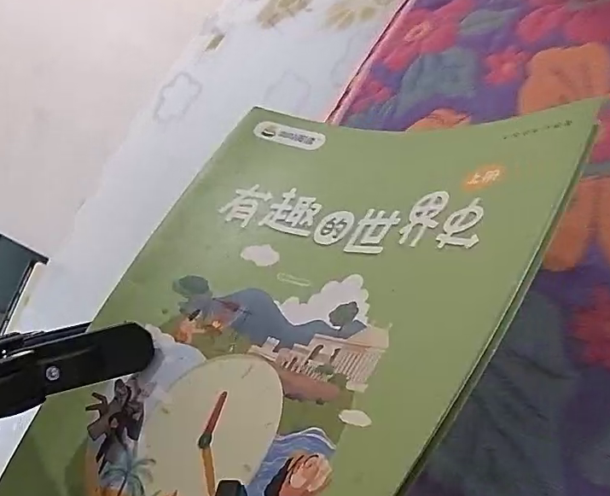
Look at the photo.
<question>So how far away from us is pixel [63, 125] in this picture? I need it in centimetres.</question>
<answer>124.7 centimetres from the camera.</answer>
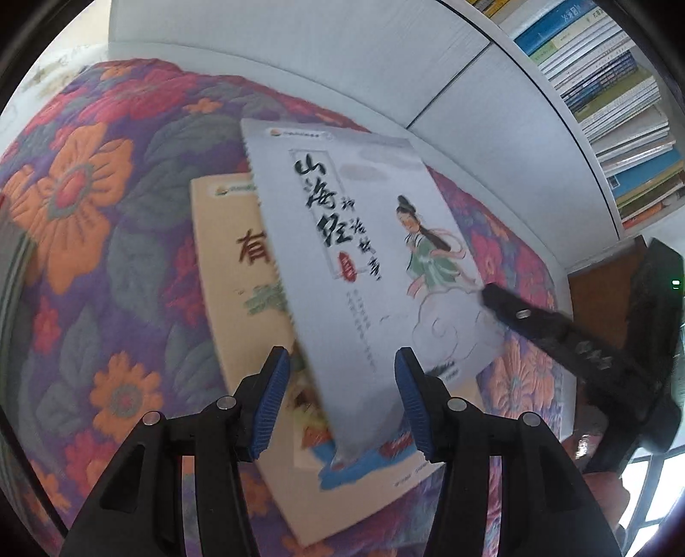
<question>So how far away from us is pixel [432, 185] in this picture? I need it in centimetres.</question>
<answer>22.3 centimetres from the camera.</answer>
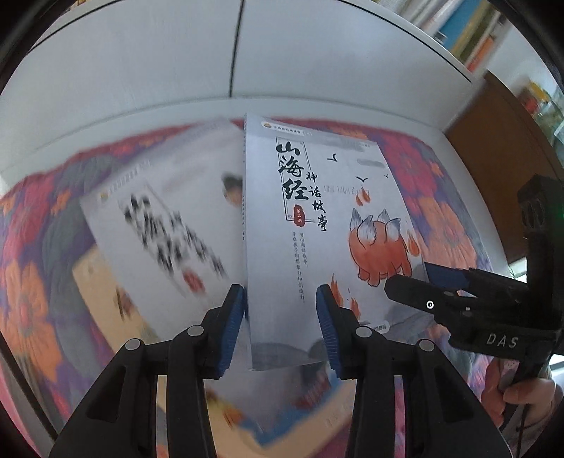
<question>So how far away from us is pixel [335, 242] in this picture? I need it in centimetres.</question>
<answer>16.4 centimetres from the camera.</answer>
